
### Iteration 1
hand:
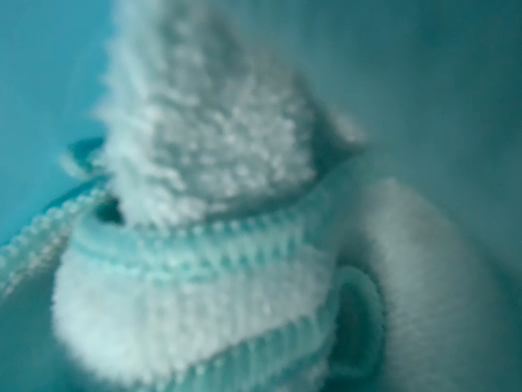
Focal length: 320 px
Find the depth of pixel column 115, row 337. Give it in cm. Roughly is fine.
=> Maybe 5cm.

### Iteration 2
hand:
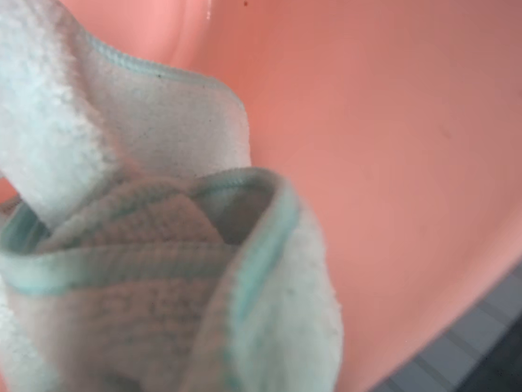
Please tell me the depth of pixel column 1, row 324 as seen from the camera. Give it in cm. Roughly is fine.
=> Estimated at 7cm.
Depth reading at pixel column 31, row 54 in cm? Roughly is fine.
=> Its depth is about 6cm.

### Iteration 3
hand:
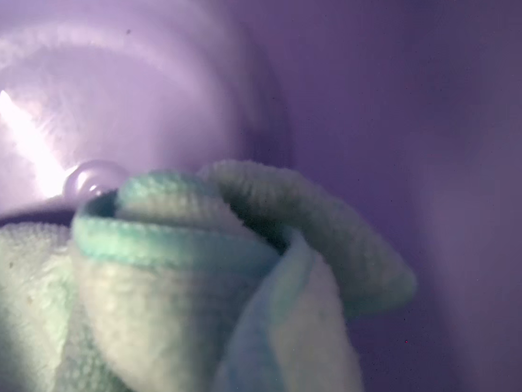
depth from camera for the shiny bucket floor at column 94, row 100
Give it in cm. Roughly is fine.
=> It's 11cm away.
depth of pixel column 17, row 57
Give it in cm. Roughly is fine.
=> 10cm.
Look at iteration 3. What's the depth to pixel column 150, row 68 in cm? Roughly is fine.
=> 11cm.
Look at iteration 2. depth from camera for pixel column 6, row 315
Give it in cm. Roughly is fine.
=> I'd say 7cm.
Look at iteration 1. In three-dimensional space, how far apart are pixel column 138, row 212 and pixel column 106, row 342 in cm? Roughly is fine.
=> Just about 2cm.
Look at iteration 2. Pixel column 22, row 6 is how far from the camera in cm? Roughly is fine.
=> Roughly 6cm from the viewpoint.
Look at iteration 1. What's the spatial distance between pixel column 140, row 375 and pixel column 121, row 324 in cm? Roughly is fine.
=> 1cm or so.
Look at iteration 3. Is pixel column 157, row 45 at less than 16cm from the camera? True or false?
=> true
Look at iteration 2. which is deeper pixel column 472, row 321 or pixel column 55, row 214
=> It's pixel column 472, row 321.
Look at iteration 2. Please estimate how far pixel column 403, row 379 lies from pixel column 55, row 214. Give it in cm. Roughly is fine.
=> roughly 56cm
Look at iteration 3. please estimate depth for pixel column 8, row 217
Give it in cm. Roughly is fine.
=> 11cm or so.
